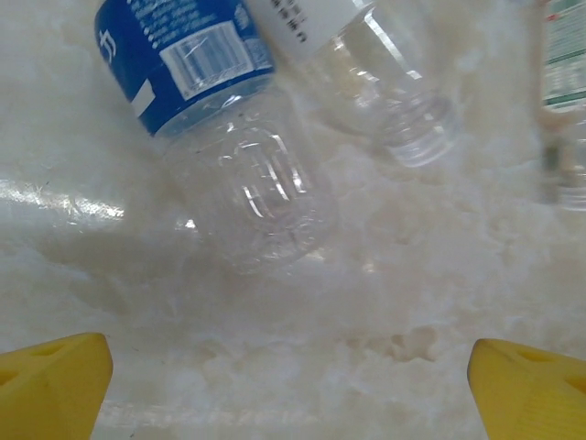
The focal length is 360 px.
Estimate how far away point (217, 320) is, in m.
0.205
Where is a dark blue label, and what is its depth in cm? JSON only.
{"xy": [174, 52], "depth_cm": 12.6}
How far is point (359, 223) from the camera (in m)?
0.232
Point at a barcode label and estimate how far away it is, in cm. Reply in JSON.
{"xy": [208, 59], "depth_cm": 12.9}
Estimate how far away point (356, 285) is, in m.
0.236
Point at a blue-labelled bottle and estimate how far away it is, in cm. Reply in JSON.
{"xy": [189, 61], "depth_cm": 12.7}
